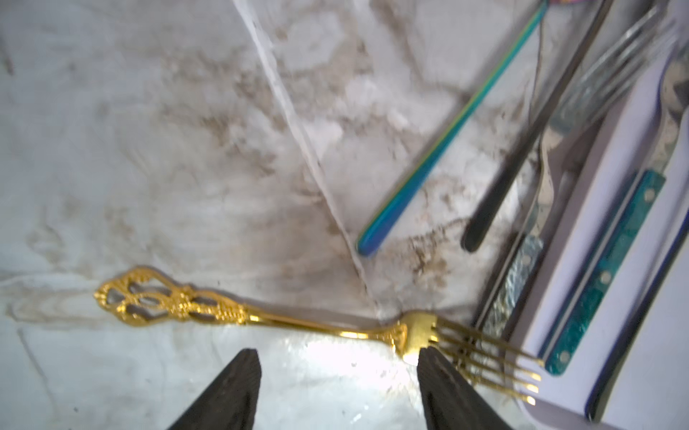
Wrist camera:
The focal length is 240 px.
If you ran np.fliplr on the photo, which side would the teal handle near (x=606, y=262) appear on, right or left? Left.
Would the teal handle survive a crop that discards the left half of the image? Yes.
